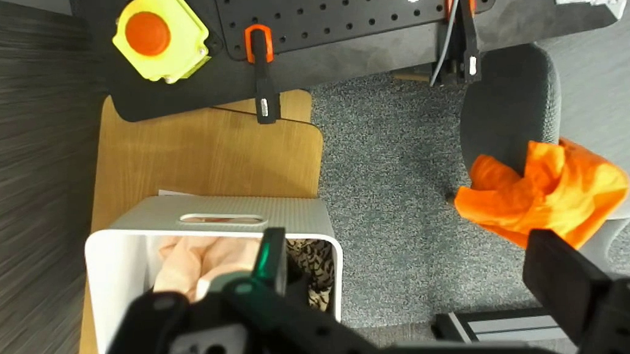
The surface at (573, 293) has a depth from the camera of 12.9 cm.
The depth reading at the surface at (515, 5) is 52.6 cm.
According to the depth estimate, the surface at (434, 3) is 51.1 cm from the camera.
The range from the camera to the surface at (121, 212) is 67.5 cm.
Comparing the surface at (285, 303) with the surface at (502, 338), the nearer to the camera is the surface at (285, 303).
